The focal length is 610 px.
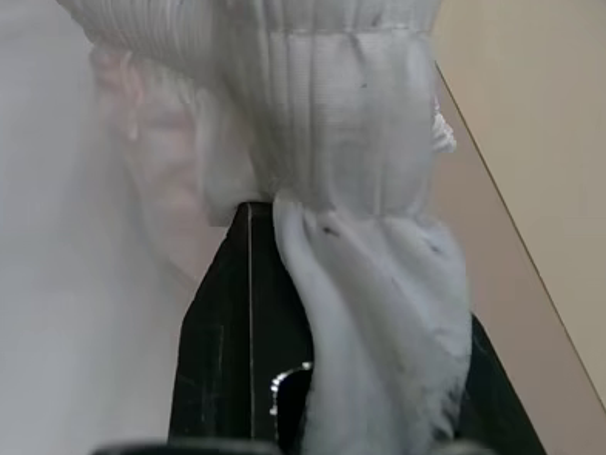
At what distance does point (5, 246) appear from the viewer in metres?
0.206

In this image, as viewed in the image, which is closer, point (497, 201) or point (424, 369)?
point (424, 369)

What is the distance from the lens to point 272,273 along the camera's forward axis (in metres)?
0.069

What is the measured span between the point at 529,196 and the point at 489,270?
0.054 m

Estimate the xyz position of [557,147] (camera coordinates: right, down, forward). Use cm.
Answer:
(14.2, -4.5, 34.9)

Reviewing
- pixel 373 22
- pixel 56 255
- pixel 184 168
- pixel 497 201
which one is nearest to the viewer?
pixel 373 22

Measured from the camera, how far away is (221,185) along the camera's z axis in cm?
9.8

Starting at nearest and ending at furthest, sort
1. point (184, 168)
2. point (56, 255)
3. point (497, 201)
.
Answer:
point (184, 168), point (56, 255), point (497, 201)

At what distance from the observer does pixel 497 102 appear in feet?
1.121

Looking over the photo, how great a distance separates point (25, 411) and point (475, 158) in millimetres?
239

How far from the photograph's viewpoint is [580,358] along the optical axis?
1.004 ft

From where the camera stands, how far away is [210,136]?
100 millimetres

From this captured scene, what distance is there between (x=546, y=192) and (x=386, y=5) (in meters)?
0.296

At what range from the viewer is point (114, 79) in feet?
0.395

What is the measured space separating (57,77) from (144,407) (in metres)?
0.131

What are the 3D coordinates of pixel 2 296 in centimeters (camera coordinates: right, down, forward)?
(-10.0, 2.3, 20.0)

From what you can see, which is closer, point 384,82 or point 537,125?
point 384,82

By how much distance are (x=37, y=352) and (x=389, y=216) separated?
0.167m

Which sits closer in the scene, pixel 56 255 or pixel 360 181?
pixel 360 181

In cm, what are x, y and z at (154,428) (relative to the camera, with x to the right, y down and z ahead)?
(-4.9, 6.6, 20.4)

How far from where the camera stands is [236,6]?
65 mm

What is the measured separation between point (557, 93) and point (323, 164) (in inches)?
13.44

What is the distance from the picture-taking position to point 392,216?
0.224 ft
